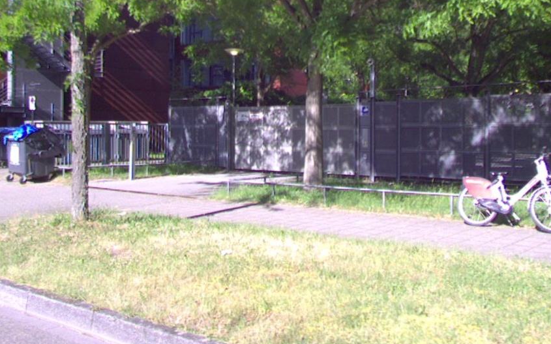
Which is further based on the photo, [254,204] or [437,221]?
[254,204]

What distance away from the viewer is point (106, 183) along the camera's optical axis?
59.4 feet

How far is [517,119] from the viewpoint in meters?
15.5

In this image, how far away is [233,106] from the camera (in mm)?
23499

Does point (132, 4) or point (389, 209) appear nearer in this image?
point (389, 209)

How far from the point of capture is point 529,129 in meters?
15.3

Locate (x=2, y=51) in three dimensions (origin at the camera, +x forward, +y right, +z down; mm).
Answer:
(15937, -6738, -2909)

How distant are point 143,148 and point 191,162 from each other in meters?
3.02

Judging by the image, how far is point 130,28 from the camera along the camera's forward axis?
18.4 metres

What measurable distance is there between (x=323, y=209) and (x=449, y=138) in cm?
640

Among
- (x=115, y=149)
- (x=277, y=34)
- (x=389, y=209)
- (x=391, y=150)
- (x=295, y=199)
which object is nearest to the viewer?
(x=389, y=209)

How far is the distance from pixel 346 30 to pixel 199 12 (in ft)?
21.1

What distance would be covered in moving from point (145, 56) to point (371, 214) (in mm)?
26069

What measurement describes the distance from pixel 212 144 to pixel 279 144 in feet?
9.39

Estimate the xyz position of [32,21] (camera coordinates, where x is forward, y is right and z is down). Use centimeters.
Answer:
(1627, -612, -370)

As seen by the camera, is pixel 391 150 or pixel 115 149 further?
pixel 115 149

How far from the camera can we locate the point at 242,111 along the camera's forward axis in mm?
21801

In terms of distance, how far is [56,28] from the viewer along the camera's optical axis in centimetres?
1569

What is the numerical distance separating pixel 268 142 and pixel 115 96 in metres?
15.0

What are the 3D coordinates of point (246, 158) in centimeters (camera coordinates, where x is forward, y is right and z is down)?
(2174, -98, -46)

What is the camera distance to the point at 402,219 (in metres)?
10.3

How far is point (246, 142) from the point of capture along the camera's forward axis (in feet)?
71.3

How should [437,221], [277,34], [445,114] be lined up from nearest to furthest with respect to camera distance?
[437,221], [445,114], [277,34]
